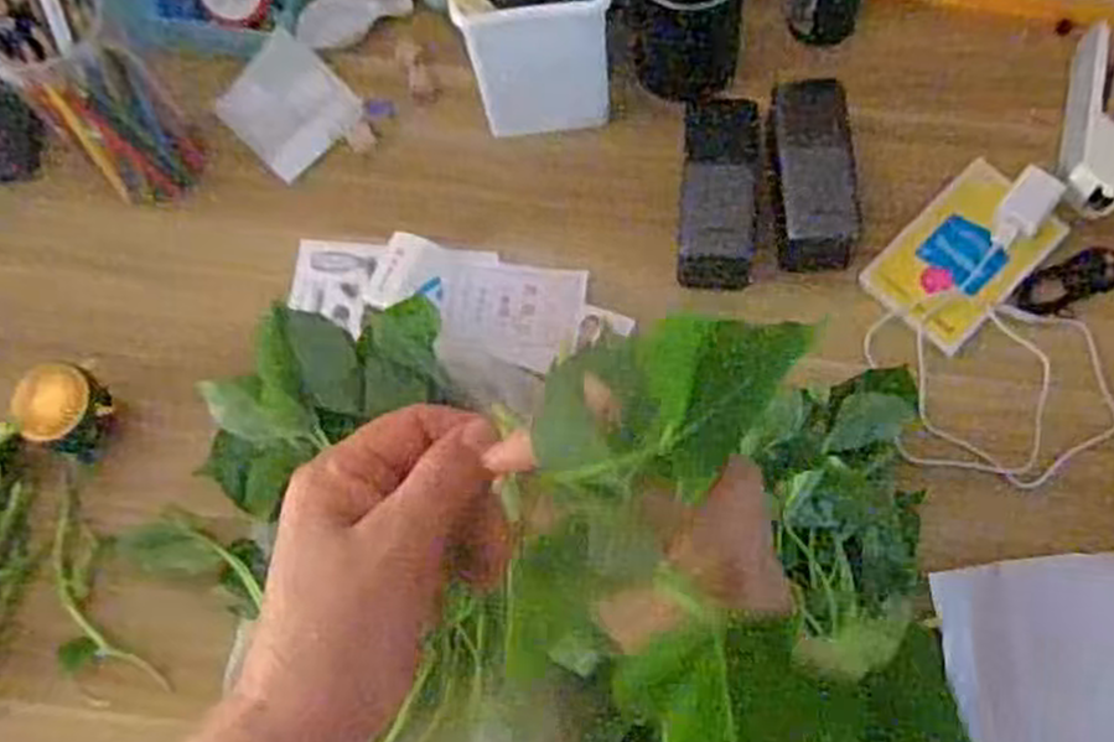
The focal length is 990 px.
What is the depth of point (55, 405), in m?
0.666
